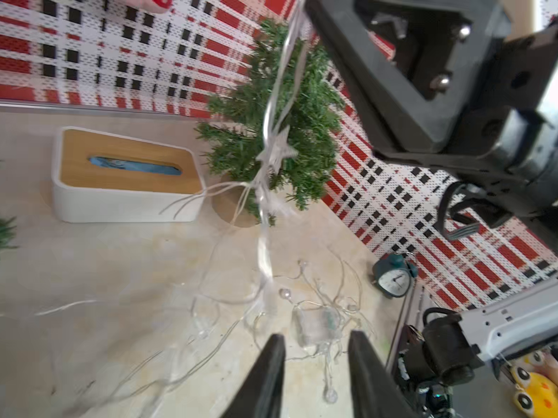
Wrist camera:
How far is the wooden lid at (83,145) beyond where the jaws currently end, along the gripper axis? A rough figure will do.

Estimated 11 in.

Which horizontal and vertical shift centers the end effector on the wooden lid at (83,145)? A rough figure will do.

13 in left and 0 in up, then it's aligned.

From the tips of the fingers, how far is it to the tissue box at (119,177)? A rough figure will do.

Around 15 in to the tissue box at (119,177).

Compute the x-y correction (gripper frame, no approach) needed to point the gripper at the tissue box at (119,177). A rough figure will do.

The alignment correction needed for the tissue box at (119,177) in the gripper frame is 11 in left and 1 in down.

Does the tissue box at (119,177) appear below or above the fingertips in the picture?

The tissue box at (119,177) appears above the fingertips in the picture.

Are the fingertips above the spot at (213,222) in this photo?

No.

